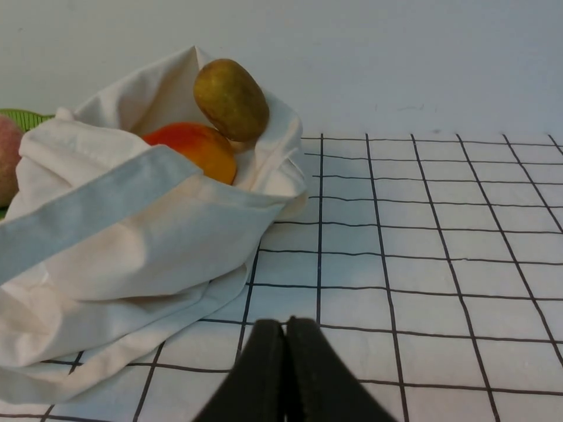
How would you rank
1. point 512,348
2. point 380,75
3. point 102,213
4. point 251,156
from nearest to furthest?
point 102,213 → point 512,348 → point 251,156 → point 380,75

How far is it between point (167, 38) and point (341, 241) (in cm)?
27.7

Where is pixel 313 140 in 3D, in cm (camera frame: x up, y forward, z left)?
(7.7, 58.2, -3.5)

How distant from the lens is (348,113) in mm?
580

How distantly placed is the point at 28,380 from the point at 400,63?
17.40 inches

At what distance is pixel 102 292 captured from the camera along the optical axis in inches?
11.75

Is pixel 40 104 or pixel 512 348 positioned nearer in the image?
pixel 512 348

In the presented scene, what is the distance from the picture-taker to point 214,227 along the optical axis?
1.023 feet

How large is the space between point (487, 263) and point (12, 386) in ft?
1.063

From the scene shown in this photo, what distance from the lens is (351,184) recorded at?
502mm

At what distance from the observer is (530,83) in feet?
1.827

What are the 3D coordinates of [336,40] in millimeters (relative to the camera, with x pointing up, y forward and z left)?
(168, 531, -54)

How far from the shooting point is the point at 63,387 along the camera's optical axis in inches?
11.16

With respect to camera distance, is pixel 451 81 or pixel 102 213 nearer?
pixel 102 213

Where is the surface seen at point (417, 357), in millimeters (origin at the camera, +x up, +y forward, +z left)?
(-89, 322, -82)

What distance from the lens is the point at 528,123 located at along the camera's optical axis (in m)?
0.587

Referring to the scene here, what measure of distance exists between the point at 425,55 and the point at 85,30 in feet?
1.113

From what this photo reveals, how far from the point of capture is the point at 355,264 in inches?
15.73

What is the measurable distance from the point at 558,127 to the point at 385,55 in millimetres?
213

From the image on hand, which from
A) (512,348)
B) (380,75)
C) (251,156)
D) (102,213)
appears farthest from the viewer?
(380,75)

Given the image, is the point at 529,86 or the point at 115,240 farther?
the point at 529,86

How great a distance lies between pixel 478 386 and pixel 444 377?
1.9 centimetres

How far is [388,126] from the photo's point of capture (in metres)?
0.590
